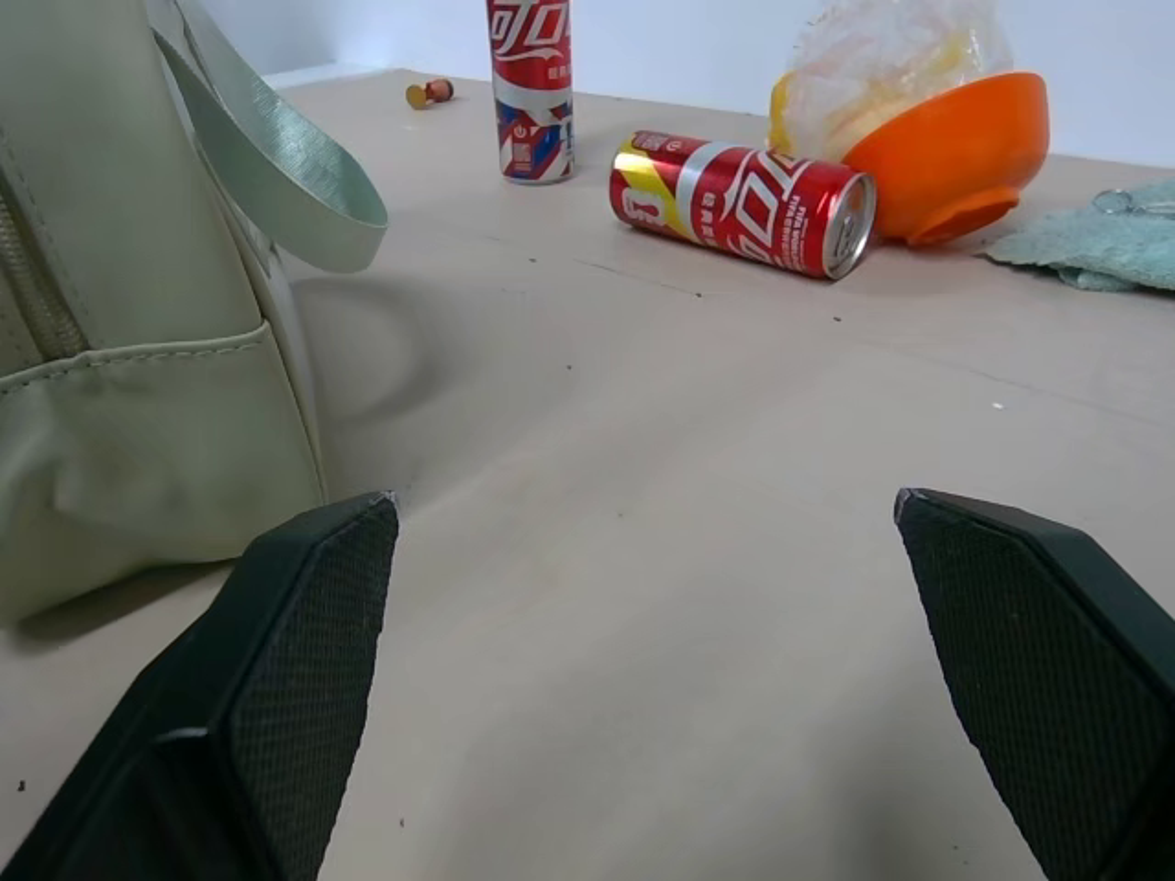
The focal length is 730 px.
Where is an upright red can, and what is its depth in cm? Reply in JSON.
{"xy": [527, 76], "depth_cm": 46.9}
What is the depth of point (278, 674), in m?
0.063
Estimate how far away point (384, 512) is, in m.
0.094
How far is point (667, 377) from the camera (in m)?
0.290
